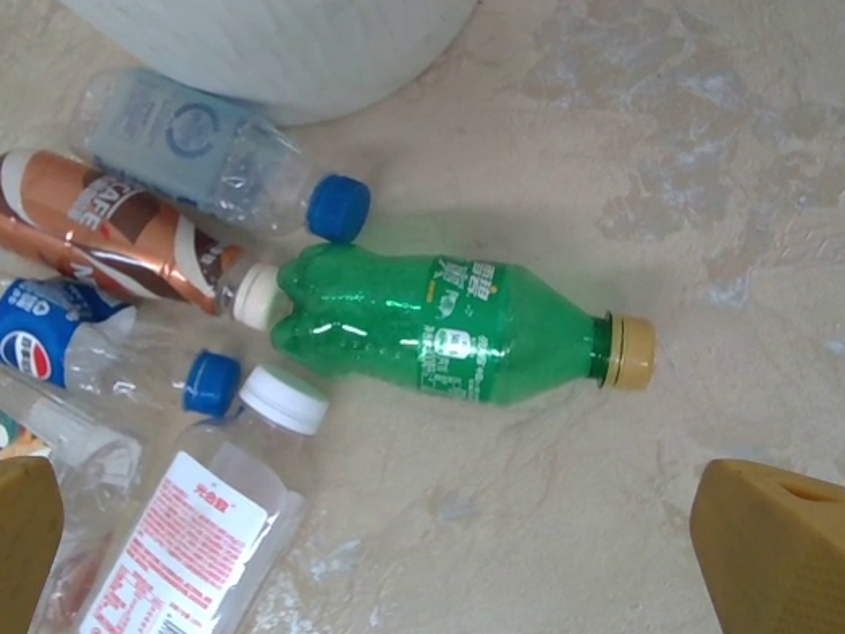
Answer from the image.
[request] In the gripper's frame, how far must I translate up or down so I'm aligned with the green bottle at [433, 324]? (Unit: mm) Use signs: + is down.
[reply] 66
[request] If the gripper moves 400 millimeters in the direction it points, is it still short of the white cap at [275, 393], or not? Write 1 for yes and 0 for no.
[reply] 0
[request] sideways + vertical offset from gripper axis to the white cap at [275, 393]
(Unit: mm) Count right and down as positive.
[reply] [-45, 109]
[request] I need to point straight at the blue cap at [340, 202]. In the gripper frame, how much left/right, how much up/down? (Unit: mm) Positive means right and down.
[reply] [-18, 38]
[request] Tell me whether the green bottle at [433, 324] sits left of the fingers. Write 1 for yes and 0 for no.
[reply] 0
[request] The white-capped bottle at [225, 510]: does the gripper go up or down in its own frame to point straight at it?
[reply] down
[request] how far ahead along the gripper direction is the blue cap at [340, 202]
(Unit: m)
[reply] 0.209
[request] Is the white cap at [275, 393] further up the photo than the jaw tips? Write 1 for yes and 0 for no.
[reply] 1
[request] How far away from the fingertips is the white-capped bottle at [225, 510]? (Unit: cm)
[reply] 20.6
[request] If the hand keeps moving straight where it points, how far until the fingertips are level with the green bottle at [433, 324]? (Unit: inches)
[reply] 5.9
